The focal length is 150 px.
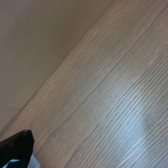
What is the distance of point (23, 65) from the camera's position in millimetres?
471

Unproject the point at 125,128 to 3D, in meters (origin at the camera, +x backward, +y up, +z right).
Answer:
(-0.436, -0.132, 0.122)

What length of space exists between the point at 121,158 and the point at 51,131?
0.249 m

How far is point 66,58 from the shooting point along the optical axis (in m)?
0.571

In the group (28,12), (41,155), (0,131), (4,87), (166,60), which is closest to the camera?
(28,12)

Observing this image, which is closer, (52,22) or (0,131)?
(52,22)

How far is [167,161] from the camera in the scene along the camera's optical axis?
0.373 metres

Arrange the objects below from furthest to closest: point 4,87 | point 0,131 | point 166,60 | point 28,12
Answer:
point 0,131
point 4,87
point 166,60
point 28,12

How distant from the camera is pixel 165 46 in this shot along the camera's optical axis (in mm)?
432

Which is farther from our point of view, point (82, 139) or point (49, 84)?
point (49, 84)

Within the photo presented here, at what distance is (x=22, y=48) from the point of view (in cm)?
42.9

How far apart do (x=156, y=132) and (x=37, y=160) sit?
40.2cm

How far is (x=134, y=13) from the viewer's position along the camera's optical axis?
494 mm

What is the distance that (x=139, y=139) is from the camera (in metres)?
0.413

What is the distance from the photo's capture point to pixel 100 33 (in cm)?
53.4

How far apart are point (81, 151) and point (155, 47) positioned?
1.300ft

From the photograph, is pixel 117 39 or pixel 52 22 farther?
pixel 117 39

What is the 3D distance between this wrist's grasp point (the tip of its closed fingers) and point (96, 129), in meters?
0.394

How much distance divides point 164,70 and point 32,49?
38.9 centimetres

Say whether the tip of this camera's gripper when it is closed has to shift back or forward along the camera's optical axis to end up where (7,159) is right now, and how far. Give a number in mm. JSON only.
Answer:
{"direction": "back", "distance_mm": 17}

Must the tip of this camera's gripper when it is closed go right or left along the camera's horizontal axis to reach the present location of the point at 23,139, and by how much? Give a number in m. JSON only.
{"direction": "left", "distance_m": 0.045}

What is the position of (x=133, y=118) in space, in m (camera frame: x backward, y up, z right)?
(-0.432, -0.101, 0.145)

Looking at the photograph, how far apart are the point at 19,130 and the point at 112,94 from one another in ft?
1.236

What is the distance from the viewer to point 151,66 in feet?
1.439

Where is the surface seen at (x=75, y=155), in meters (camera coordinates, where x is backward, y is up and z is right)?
(-0.483, -0.226, -0.024)

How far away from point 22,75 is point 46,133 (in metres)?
0.213

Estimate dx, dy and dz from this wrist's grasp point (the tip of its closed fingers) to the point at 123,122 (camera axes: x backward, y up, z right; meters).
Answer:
(-0.347, -0.080, 0.105)
